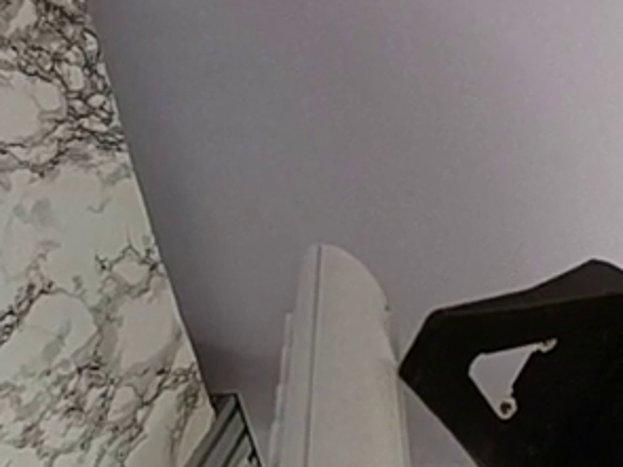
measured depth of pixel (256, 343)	69 cm
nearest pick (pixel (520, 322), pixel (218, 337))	pixel (520, 322)
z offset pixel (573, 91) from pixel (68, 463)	8 cm
